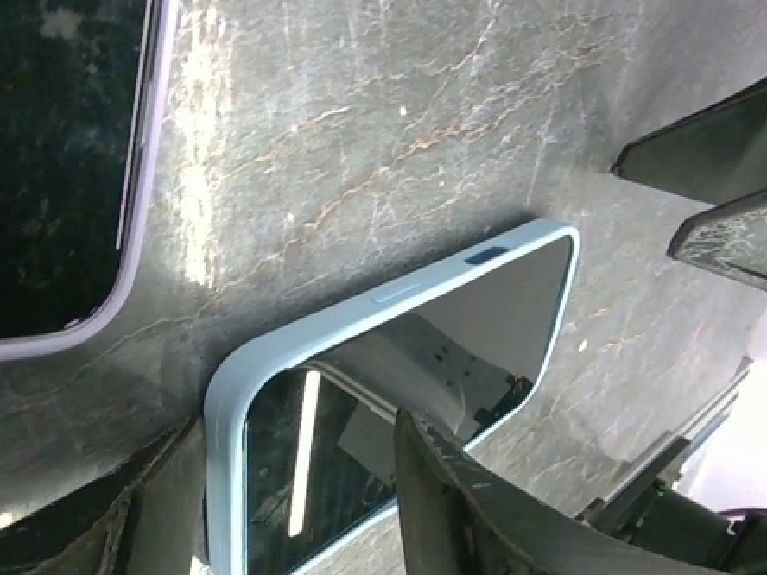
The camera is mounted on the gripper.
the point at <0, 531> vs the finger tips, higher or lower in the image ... Lower.
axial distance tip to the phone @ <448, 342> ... 4 cm.
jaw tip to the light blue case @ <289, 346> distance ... 2 cm.
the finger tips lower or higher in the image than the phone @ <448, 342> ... Lower.
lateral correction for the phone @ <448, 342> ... Right by 4 cm.
